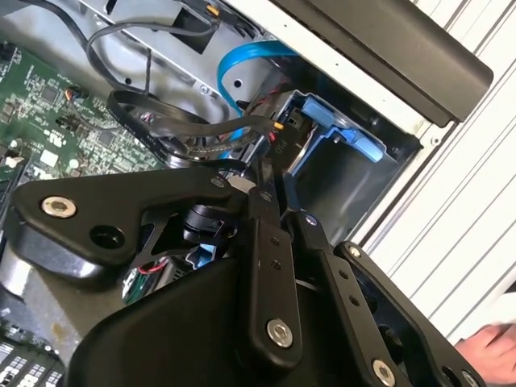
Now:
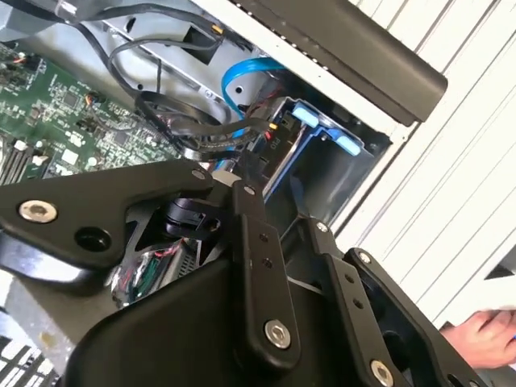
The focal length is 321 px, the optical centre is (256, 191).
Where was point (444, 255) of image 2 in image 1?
[460, 268]
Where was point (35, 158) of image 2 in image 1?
[8, 159]
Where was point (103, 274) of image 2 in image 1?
on the gripper
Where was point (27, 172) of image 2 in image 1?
[0, 175]
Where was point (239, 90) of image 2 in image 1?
[237, 84]
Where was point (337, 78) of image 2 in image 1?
[358, 67]
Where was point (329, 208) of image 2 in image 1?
[342, 222]
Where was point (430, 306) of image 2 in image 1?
[442, 323]
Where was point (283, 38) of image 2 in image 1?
[296, 19]
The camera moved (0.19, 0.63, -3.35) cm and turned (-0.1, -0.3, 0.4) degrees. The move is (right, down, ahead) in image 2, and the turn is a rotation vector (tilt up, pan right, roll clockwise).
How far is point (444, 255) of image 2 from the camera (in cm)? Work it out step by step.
In image 1: (460, 268)
Lens distortion: small
Without the rotation = (460, 268) rotated by (0.1, 0.3, -0.4) degrees = (463, 266)
Parallax in x = 463 − 444 = 19 px
Pixels from centre = 463 − 256 = 207 px
Depth = (focal length × move right − pixels from centre × move ahead) ÷ parallax = (321 × 0.19 − 207 × (-3.35)) ÷ 19 = (60.99 − (-693.45)) ÷ 19 = 754.44 ÷ 19 = 39.7 cm
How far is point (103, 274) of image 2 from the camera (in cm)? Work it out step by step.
In image 1: it moves with the camera, so can't triangulate
Depth by eye ≈ 6.6 cm
